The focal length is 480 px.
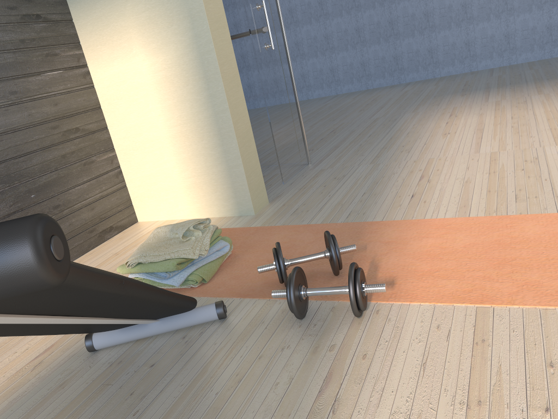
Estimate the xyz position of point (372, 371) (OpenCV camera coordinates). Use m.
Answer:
(0.25, 0.44, 1.30)

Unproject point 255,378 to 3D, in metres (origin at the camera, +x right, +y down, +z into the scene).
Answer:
(-0.07, 0.48, 1.38)

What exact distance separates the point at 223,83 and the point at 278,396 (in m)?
1.76

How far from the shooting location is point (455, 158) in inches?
118

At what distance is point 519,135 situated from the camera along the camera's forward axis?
3.19 m

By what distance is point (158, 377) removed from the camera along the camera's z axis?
149 centimetres

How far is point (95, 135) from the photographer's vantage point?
9.50 feet

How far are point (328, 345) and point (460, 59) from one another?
6418 millimetres

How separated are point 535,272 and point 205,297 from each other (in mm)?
1194

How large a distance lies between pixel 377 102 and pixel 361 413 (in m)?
5.20

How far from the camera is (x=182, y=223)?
2.24m

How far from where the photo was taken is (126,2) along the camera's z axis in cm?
262

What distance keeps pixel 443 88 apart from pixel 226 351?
5.22 metres

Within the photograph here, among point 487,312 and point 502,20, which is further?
point 502,20

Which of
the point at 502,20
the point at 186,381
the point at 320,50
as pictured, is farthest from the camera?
the point at 320,50

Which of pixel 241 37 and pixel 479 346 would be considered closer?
pixel 479 346

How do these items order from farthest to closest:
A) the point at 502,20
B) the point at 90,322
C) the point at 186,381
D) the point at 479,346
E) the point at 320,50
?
the point at 320,50, the point at 502,20, the point at 186,381, the point at 479,346, the point at 90,322

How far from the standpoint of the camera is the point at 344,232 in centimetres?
226

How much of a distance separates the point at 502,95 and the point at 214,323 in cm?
404

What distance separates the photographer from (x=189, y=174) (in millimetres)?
2874

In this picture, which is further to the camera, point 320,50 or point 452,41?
point 320,50

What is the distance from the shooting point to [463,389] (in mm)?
1169

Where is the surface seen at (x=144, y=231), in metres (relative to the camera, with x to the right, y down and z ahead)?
(-0.82, 0.13, 2.96)
